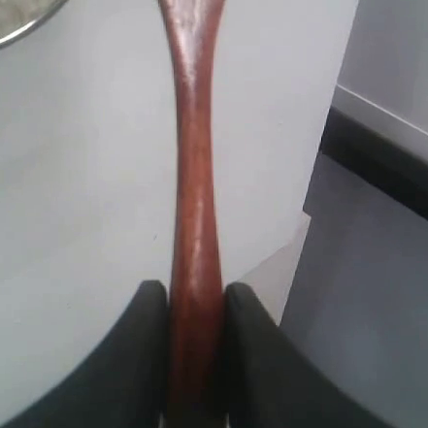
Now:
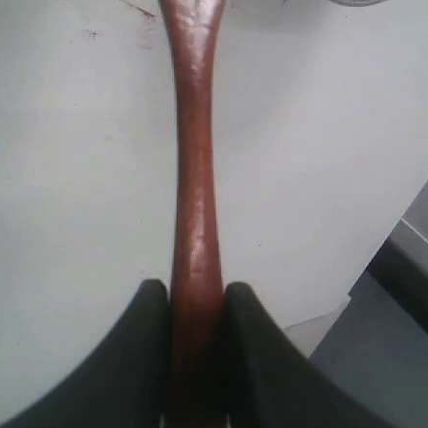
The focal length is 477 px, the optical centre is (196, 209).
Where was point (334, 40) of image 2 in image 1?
[91, 20]
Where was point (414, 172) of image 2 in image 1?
[304, 90]
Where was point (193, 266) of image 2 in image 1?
moved
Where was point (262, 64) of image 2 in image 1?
[1, 94]
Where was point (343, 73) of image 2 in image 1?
[132, 47]
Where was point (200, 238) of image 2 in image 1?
moved
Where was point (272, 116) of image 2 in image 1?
[62, 135]
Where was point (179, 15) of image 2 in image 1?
moved
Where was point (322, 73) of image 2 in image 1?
[101, 61]
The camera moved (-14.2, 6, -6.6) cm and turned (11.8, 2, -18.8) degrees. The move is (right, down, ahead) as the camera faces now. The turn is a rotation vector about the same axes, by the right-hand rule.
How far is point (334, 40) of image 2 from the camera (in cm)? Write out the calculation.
Match in image 1: (91, 20)
Lens distortion: small
With the camera's turn undone = (91, 20) rotated by (-11.8, -2, 18.8) degrees = (128, 100)
Disparity in x = 128 − 334 = -206 px
Pixels from centre = 128 − 196 = -68 px
Depth = (focal length × move right − pixels from centre × move ahead) / disparity = (477 × (-14.2) − (-68) × (-6.6)) / (-206) = (-6773.4 − 448.8) / (-206) = -7222.2 / (-206) = 35.1 cm
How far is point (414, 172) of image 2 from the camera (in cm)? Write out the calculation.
Match in image 1: (304, 90)
Lens distortion: small
With the camera's turn undone = (304, 90) rotated by (-11.8, -2, 18.8) degrees = (301, 226)
Disparity in x = 301 − 414 = -113 px
Pixels from centre = 301 − 196 = 105 px
Depth = (focal length × move right − pixels from centre × move ahead) / disparity = (477 × (-14.2) − 105 × (-6.6)) / (-113) = (-6773.4 − (-693)) / (-113) = -6080.4 / (-113) = 53.8 cm
